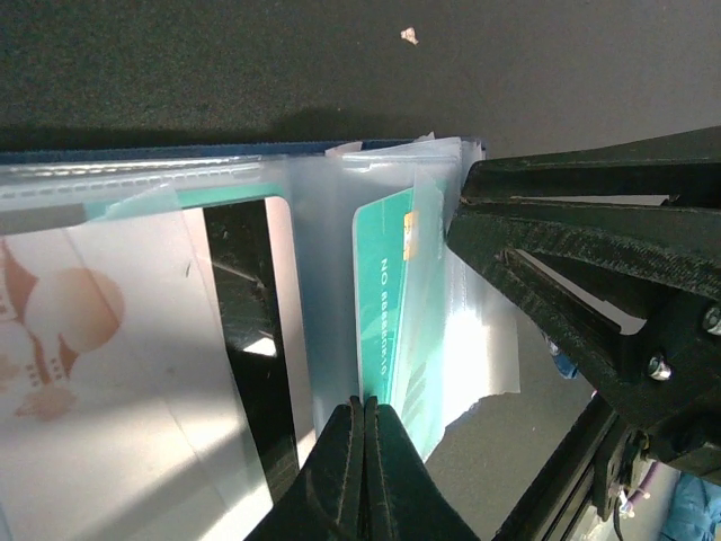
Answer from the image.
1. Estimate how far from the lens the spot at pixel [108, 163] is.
~7.3 cm
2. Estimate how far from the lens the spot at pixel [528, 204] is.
~11.2 cm
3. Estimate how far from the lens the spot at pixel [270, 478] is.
~9.5 cm
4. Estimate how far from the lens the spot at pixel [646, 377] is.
~11.4 cm
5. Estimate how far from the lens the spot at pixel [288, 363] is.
~9.4 cm
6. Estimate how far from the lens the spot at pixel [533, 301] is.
~12.2 cm
